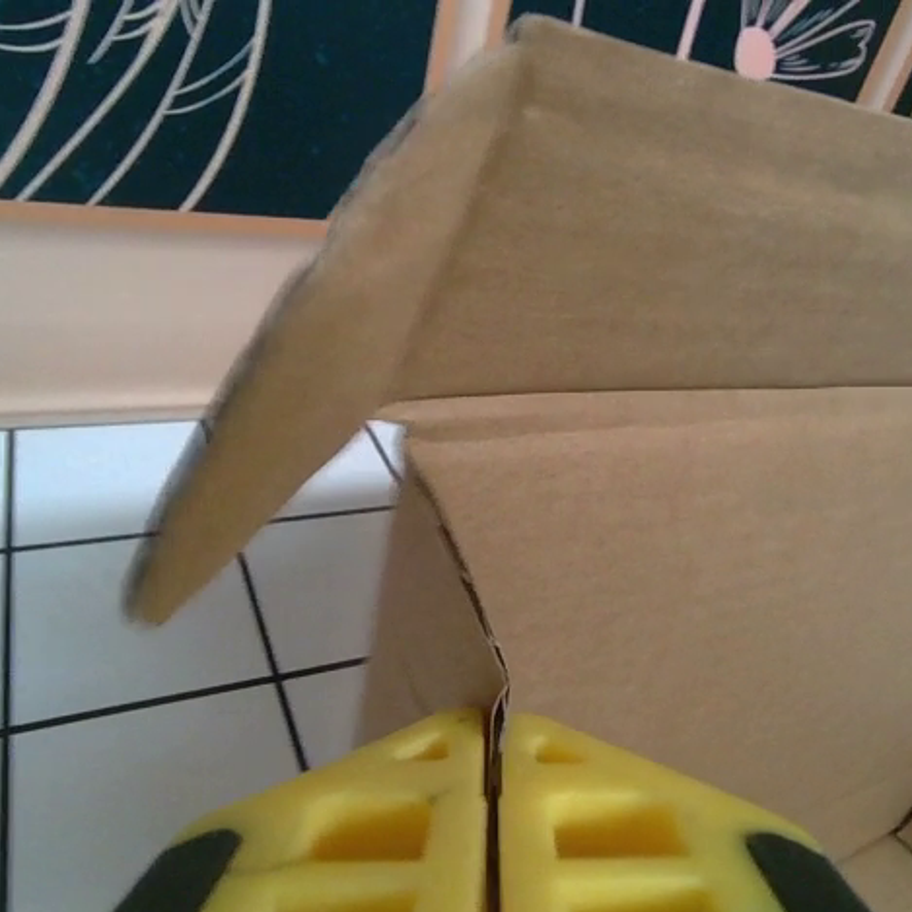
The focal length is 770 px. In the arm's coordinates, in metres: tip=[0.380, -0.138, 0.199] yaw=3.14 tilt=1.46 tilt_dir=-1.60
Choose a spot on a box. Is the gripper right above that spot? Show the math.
Box: at (712, 514)
Where the gripper would land: (490, 751)
Error right in the picture ≈ 0.038 m
Error up in the picture ≈ 0.048 m
Picture right, in the arm's axes = (cos(yaw), sin(yaw)) = (cos(3.14), sin(3.14)) = (-1.000, 0.002)
Picture up, in the arm's axes = (-sin(yaw), cos(yaw)) = (-0.002, -1.000)
Move = error right × picture right + error up × picture up = 0.038 × (-1.000, 0.002) + 0.048 × (-0.002, -1.000) = (-0.038, -0.048) m
Goal = tip + move = (0.380, -0.138) + (-0.038, -0.048) = (0.342, -0.186) m
Length of the move = √((-0.038)² + (-0.048)²) = 0.061 m
Lined up (within 0.02 m)? 0.061 ≥ 0.02, so no
